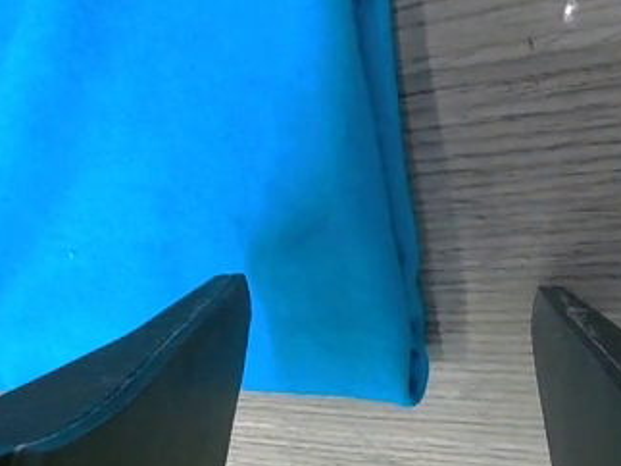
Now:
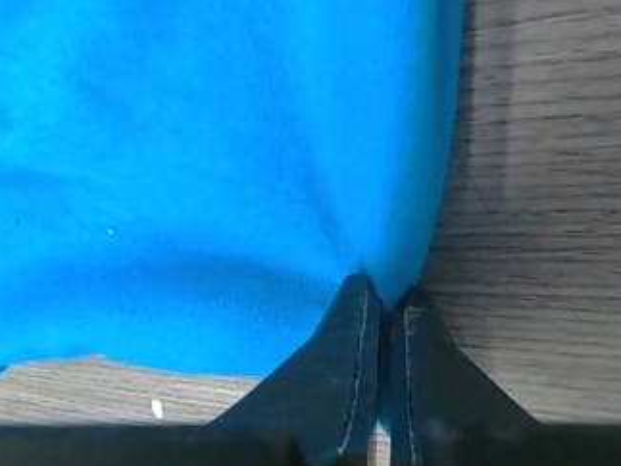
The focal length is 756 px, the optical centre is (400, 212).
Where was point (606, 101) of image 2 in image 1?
[488, 157]
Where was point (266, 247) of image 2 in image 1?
hidden
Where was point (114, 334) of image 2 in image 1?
hidden
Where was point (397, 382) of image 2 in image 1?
on the gripper
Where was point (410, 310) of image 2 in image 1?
on the gripper
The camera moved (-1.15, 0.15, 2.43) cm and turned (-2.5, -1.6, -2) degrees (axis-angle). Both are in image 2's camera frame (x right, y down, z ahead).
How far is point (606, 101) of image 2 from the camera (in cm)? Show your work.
In image 1: (488, 157)
Lens distortion: small
With the camera's turn undone = (488, 157) rotated by (2.5, 1.6, 2) degrees = (512, 127)
Parallax in x = 512 - 606 = -94 px
Pixels from centre = 512 - 400 = 112 px
Depth = (focal length · move right - pixels from centre · move ahead) / parallax = (756 · (-1.15) - 112 · 2.43) / (-94) = (-869.4 - 272.16) / (-94) = -1141.56 / (-94) = 12.1 cm
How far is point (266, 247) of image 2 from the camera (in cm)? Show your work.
In image 1: hidden, so can't triangulate
Depth by eye ≈ 15.7 cm
